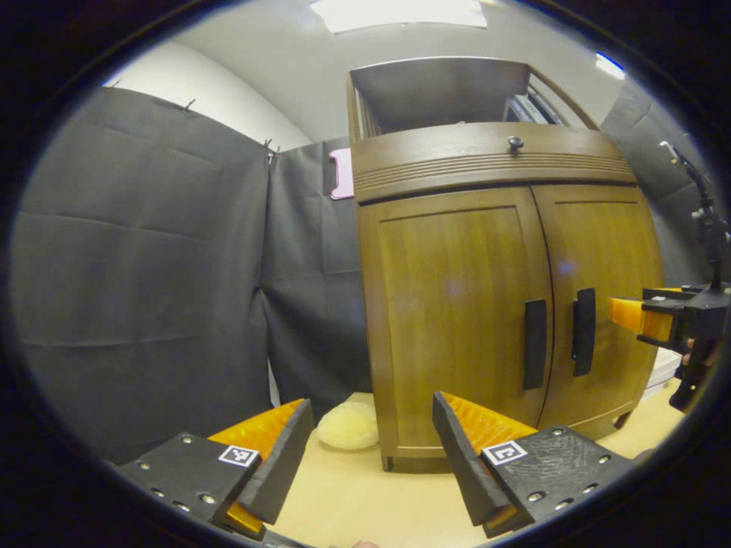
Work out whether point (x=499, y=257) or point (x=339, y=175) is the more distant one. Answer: Point (x=339, y=175)
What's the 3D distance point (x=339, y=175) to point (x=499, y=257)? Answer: ~932 millimeters
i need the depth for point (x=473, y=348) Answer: ~304 millimeters
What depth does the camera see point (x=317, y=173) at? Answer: ~1058 millimeters
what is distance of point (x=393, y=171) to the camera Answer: ~367 millimeters
